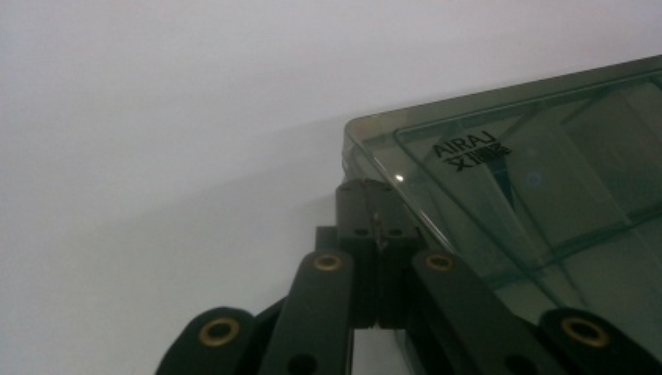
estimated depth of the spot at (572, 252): 16.7 centimetres
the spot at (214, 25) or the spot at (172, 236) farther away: The spot at (214, 25)
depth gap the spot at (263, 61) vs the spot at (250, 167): 2.9 centimetres
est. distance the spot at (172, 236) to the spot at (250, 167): 4.5 centimetres
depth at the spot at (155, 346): 12.1 centimetres
